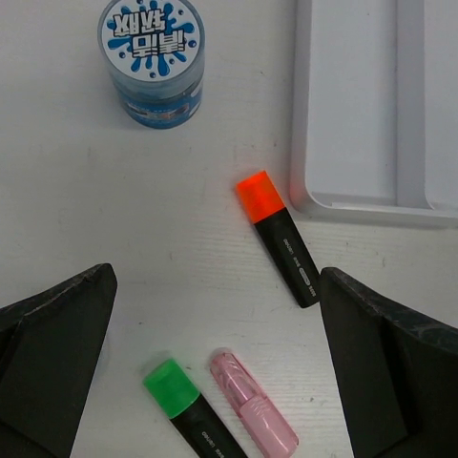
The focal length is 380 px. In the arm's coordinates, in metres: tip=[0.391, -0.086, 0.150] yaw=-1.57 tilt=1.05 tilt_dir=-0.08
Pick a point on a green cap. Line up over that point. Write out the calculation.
Green cap: at (169, 384)
Going straight down, the gripper lands at: (198, 283)
Offset right in the image ≈ -0.020 m
Offset up in the image ≈ -0.068 m
Image right, in the arm's axes = (cos(yaw), sin(yaw)) = (cos(-1.57), sin(-1.57)) = (0.001, -1.000)
Image up, in the arm's axes = (-sin(yaw), cos(yaw)) = (1.000, 0.001)
Move = offset right × image right + offset up × image up = -0.020 × (0.001, -1.000) + (-0.068) × (1.000, 0.001) = (-0.068, 0.020) m
Goal = tip + move = (0.391, -0.086) + (-0.068, 0.020) = (0.323, -0.066) m
Distance to move = √((-0.068)² + 0.020²) = 0.071 m
Lined up to begin with (within 0.02 m)? 0.071 ≥ 0.02, so no
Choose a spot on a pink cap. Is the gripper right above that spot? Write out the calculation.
Pink cap: at (268, 428)
Going straight down, the gripper lands at: (198, 283)
Offset right in the image ≈ 0.049 m
Offset up in the image ≈ -0.100 m
Image right, in the arm's axes = (cos(yaw), sin(yaw)) = (cos(-1.57), sin(-1.57)) = (0.001, -1.000)
Image up, in the arm's axes = (-sin(yaw), cos(yaw)) = (1.000, 0.001)
Move = offset right × image right + offset up × image up = 0.049 × (0.001, -1.000) + (-0.100) × (1.000, 0.001) = (-0.100, -0.049) m
Goal = tip + move = (0.391, -0.086) + (-0.100, -0.049) = (0.291, -0.135) m
Distance to move = √((-0.100)² + (-0.049)²) = 0.111 m
Lined up (within 0.02 m)? 0.111 ≥ 0.02, so no
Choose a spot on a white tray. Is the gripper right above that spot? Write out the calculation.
White tray: at (417, 114)
Going straight down, the gripper lands at: (198, 283)
Offset right in the image ≈ 0.171 m
Offset up in the image ≈ 0.134 m
Image right, in the arm's axes = (cos(yaw), sin(yaw)) = (cos(-1.57), sin(-1.57)) = (0.001, -1.000)
Image up, in the arm's axes = (-sin(yaw), cos(yaw)) = (1.000, 0.001)
Move = offset right × image right + offset up × image up = 0.171 × (0.001, -1.000) + 0.134 × (1.000, 0.001) = (0.134, -0.171) m
Goal = tip + move = (0.391, -0.086) + (0.134, -0.171) = (0.525, -0.257) m
Distance to move = √(0.134² + (-0.171)²) = 0.217 m
Lined up (within 0.02 m)? 0.217 ≥ 0.02, so no
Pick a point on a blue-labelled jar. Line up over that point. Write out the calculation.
Blue-labelled jar: at (152, 40)
Going straight down, the gripper lands at: (198, 283)
Offset right in the image ≈ -0.033 m
Offset up in the image ≈ 0.141 m
Image right, in the arm's axes = (cos(yaw), sin(yaw)) = (cos(-1.57), sin(-1.57)) = (0.001, -1.000)
Image up, in the arm's axes = (-sin(yaw), cos(yaw)) = (1.000, 0.001)
Move = offset right × image right + offset up × image up = -0.033 × (0.001, -1.000) + 0.141 × (1.000, 0.001) = (0.141, 0.033) m
Goal = tip + move = (0.391, -0.086) + (0.141, 0.033) = (0.532, -0.053) m
Distance to move = √(0.141² + 0.033²) = 0.145 m
Lined up to begin with (within 0.02 m)? 0.145 ≥ 0.02, so no
